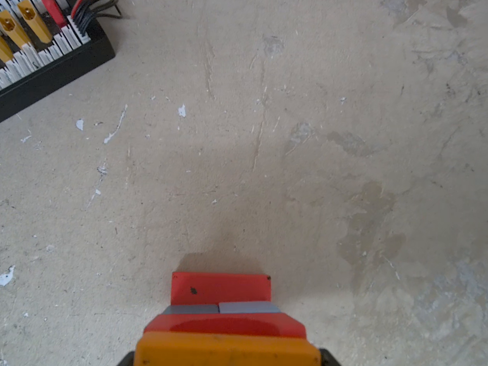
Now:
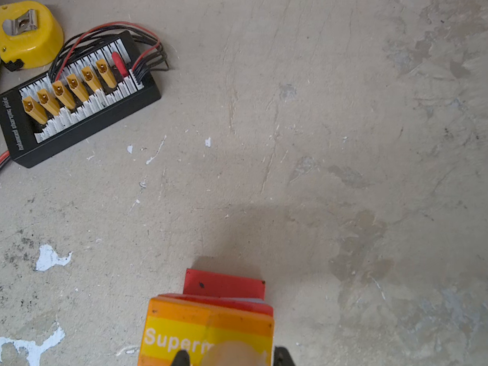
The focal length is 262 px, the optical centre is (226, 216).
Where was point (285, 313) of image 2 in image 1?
[294, 310]
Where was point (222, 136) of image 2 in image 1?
[199, 102]
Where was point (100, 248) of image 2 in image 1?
[54, 257]
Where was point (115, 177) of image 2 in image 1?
[63, 163]
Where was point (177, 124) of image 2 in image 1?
[141, 89]
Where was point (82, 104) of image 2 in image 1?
[5, 65]
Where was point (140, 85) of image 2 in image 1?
[85, 38]
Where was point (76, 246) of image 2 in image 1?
[18, 258]
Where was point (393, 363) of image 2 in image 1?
[413, 348]
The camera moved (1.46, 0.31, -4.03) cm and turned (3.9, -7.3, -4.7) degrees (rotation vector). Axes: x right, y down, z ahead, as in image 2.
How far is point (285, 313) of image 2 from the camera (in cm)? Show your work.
In image 1: (294, 310)
Lens distortion: small, but non-square pixels can throw off triangulation
Depth ≈ 20.0 cm
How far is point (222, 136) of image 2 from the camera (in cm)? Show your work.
In image 1: (199, 102)
Lens distortion: small, but non-square pixels can throw off triangulation
Depth ≈ 23.6 cm
